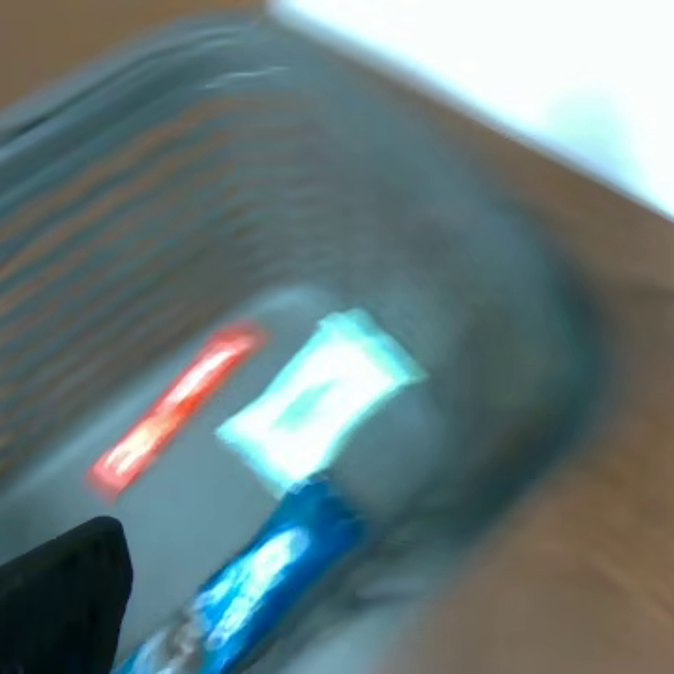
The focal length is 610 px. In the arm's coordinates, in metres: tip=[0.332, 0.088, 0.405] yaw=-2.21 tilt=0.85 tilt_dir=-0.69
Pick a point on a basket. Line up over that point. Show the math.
Basket: at (40, 244)
Spot straight below the gripper: (382, 580)
Error right in the image ~ -0.200 m
Error up in the image ~ 0.169 m
Image right, in the arm's axes = (cos(yaw), sin(yaw)) = (cos(-2.21), sin(-2.21)) = (-0.597, -0.803)
Image up, in the arm's axes = (-sin(yaw), cos(yaw)) = (0.803, -0.597)
Move = error right * image right + error up * image up = -0.200 * (-0.597, -0.803) + 0.169 * (0.803, -0.597) = (0.255, 0.060) m
New position = tip + move = (0.332, 0.088) + (0.255, 0.060) = (0.587, 0.148) m
Distance to move = sqrt(0.255**2 + 0.060**2) = 0.262 m
Already lined up (within 0.02 m)? 0.262 >= 0.02, so no
